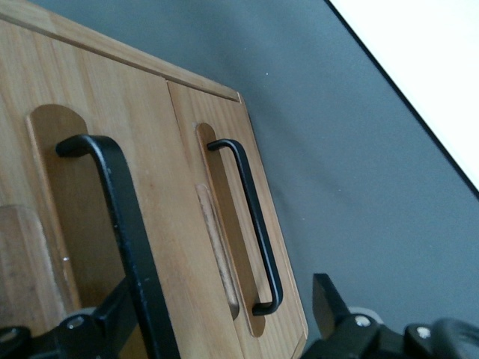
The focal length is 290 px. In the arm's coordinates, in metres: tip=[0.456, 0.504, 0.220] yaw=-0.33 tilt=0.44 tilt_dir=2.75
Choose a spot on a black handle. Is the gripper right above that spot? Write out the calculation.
Black handle: pixel (262, 308)
Where the gripper would land: (315, 202)
Error right in the picture ≈ -0.023 m
Error up in the picture ≈ -0.081 m
Picture right, in the arm's axes = (cos(yaw), sin(yaw)) = (cos(-0.33), sin(-0.33)) = (0.946, -0.324)
Picture up, in the arm's axes = (-sin(yaw), cos(yaw)) = (0.324, 0.946)
Move = error right × picture right + error up × picture up = -0.023 × (0.946, -0.324) + (-0.081) × (0.324, 0.946) = (-0.048, -0.069) m
Goal = tip + move = (0.456, 0.504) + (-0.048, -0.069) = (0.408, 0.435) m
Distance to move = √((-0.048)² + (-0.069)²) = 0.084 m
Lined up (within 0.02 m)? 0.084 ≥ 0.02, so no
